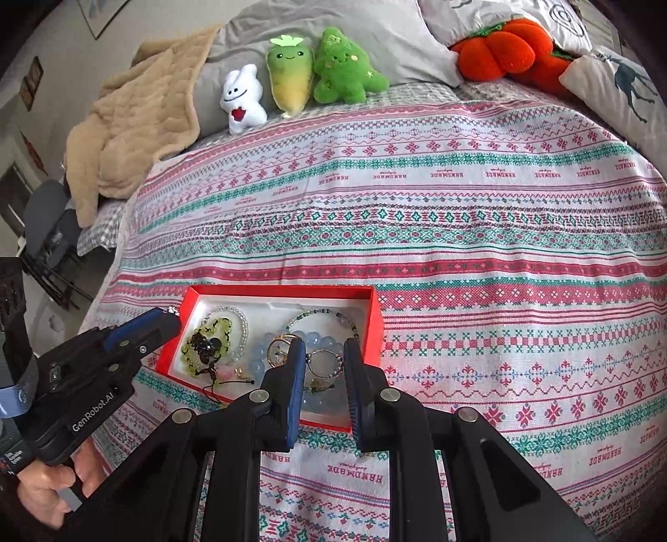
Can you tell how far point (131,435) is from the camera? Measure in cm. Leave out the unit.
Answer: 20.2
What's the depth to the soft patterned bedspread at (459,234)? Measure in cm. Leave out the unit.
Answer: 22.4
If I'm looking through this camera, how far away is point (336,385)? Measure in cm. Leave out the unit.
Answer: 15.2
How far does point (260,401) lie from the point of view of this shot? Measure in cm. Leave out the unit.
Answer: 7.5
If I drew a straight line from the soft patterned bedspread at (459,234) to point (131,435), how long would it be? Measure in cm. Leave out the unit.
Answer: 43.8
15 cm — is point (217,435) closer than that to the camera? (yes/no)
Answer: Yes.
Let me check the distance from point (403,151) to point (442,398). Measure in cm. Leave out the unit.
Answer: 29.2
